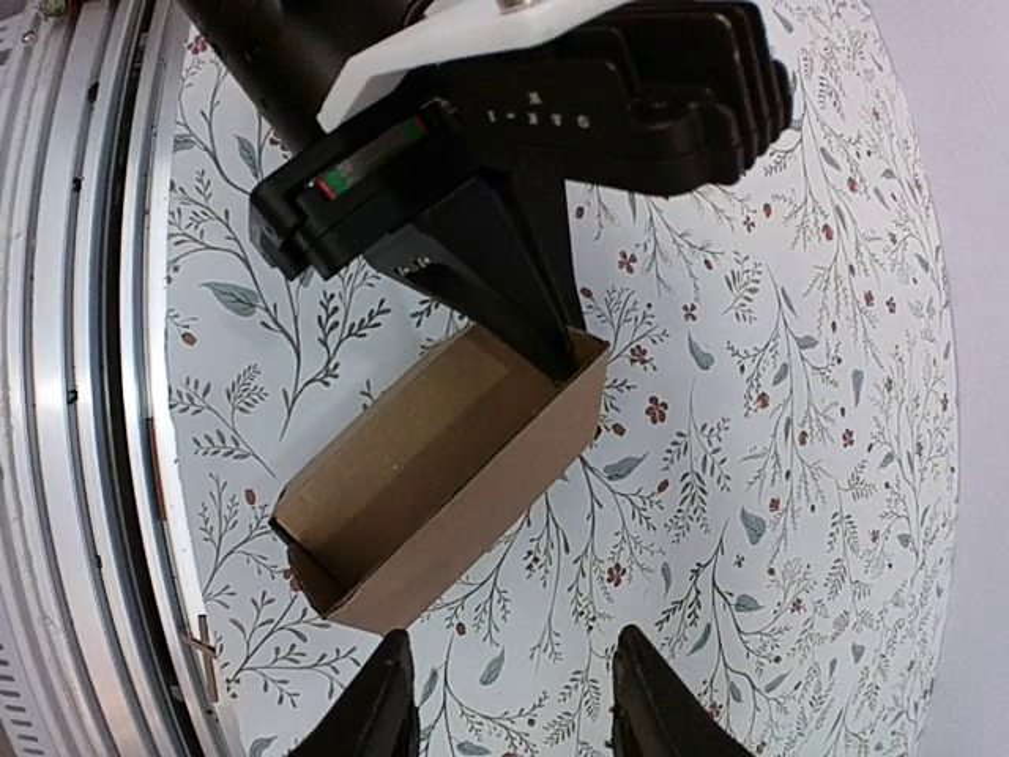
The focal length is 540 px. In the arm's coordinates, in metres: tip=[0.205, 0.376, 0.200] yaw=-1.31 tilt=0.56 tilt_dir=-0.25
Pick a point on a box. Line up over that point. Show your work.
Box: pixel (383, 521)
Going straight down, the gripper lands at: (447, 559)
Gap right in the picture ≈ -0.018 m
Gap up in the picture ≈ 0.010 m
Picture right, in the arm's axes = (cos(yaw), sin(yaw)) = (cos(-1.31), sin(-1.31)) = (0.258, -0.966)
Picture up, in the arm's axes = (-sin(yaw), cos(yaw)) = (0.966, 0.258)
Move = gap right × picture right + gap up × picture up = -0.018 × (0.258, -0.966) + 0.010 × (0.966, 0.258) = (0.005, 0.020) m
New position = tip + move = (0.205, 0.376) + (0.005, 0.020) = (0.210, 0.396) m
Distance to move = √(0.005² + 0.020²) = 0.021 m
Lined up before the move (within 0.02 m)? 0.021 ≥ 0.02, so no
